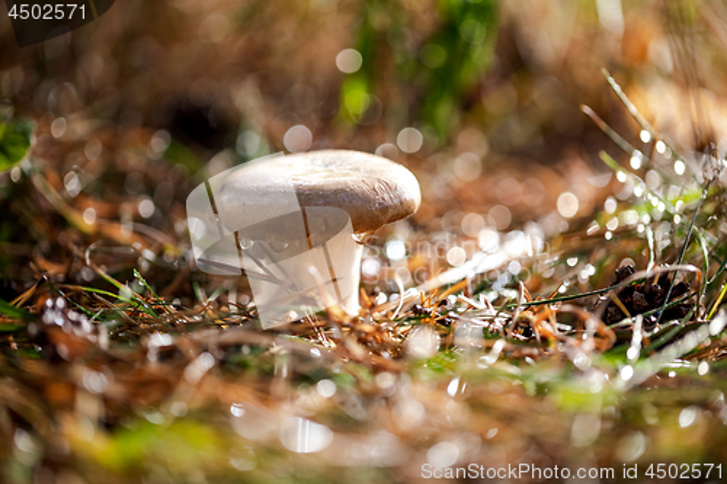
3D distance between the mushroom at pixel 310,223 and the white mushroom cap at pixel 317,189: 0.01 m
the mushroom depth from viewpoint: 0.22 m
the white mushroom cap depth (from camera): 0.22 m
